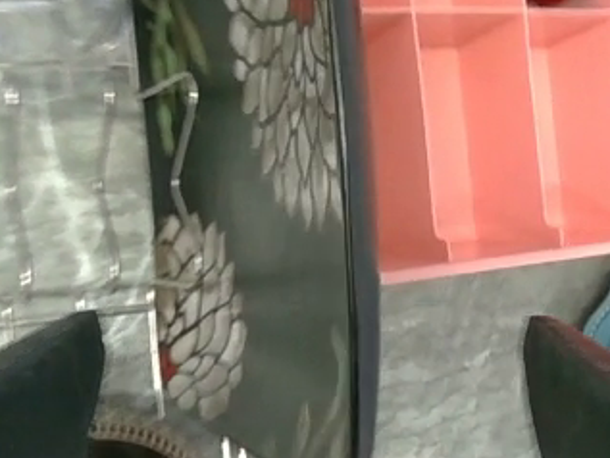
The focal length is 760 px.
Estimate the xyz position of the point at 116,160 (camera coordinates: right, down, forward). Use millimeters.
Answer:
(-89, -32, 363)

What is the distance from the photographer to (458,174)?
1.365 ft

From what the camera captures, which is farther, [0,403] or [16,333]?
[16,333]

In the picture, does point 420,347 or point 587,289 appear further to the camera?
point 587,289

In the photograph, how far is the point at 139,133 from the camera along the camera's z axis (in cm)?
36.6

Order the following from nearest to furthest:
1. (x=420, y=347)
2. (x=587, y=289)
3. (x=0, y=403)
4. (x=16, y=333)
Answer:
(x=0, y=403), (x=16, y=333), (x=420, y=347), (x=587, y=289)

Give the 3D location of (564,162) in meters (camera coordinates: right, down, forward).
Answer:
(0.150, -0.038, 0.431)

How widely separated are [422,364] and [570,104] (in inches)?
6.60

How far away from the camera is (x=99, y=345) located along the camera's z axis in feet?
0.50

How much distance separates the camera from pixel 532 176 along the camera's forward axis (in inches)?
14.40

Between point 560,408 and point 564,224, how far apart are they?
1.035ft

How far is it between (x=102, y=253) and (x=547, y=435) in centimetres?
26.7

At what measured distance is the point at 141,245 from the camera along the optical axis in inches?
14.37

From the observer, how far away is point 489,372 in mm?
421

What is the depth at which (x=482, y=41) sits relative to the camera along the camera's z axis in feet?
1.29

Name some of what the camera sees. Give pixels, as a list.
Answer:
- black floral square plate (266, 108)

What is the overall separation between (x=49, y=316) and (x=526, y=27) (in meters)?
0.26

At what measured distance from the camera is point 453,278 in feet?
1.37
